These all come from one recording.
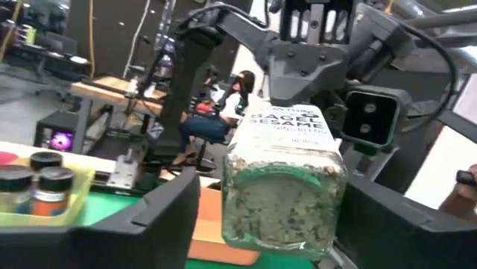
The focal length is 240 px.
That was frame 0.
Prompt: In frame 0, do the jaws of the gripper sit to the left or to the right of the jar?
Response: right

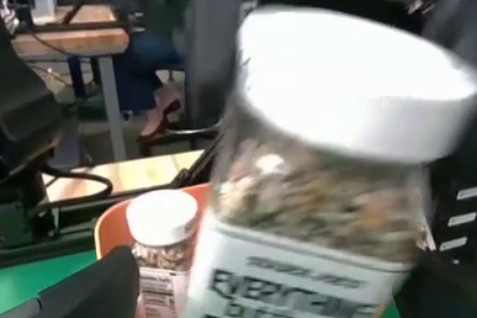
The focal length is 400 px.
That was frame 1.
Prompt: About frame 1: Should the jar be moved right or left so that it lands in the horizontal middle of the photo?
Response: left

